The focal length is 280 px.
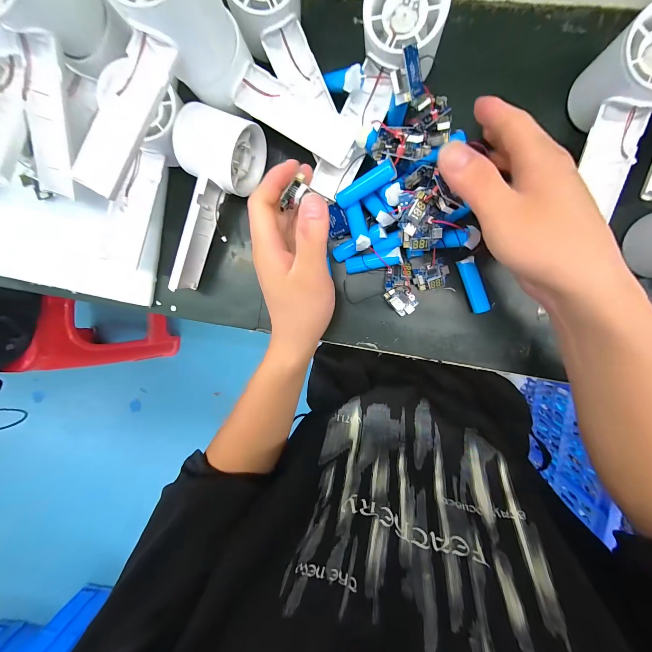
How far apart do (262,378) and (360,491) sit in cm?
12.7

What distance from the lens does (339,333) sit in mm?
277

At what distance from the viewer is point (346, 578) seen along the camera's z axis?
170mm

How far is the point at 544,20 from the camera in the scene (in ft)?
0.747

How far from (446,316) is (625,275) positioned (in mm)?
128

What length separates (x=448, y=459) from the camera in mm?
269

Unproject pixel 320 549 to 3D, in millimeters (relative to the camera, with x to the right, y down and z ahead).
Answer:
(-4, 151, 187)

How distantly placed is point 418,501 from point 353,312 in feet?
0.573

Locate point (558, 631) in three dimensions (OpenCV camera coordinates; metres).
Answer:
(0.134, 0.176, 0.159)

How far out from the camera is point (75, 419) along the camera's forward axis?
126.3 centimetres

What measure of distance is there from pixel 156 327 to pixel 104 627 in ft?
3.254

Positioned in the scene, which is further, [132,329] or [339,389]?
[132,329]

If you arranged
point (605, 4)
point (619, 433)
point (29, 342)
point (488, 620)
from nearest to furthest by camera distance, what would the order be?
point (488, 620)
point (619, 433)
point (605, 4)
point (29, 342)

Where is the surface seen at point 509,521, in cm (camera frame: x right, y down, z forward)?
(14.5, 15.4, 21.8)

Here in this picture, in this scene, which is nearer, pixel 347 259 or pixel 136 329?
pixel 347 259

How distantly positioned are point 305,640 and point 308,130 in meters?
0.342

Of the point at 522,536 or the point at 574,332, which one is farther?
the point at 522,536

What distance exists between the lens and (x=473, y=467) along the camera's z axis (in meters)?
0.258

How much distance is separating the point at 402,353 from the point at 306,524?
0.546 feet

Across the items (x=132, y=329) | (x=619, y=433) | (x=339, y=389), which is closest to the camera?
(x=619, y=433)

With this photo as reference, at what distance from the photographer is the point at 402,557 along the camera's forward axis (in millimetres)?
194

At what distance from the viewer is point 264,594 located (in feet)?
0.547

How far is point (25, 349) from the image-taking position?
2.165 feet
